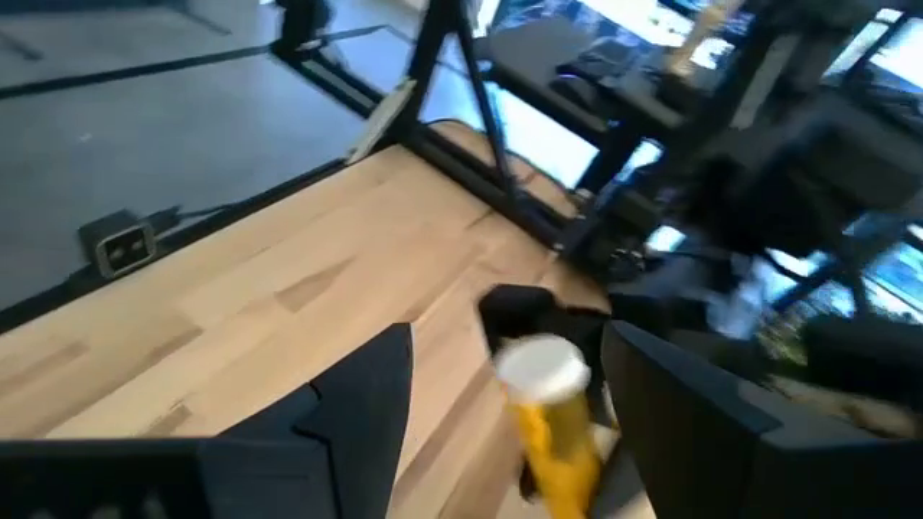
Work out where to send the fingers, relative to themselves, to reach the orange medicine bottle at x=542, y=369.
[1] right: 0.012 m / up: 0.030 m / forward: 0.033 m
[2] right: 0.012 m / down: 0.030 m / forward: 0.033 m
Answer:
[2]
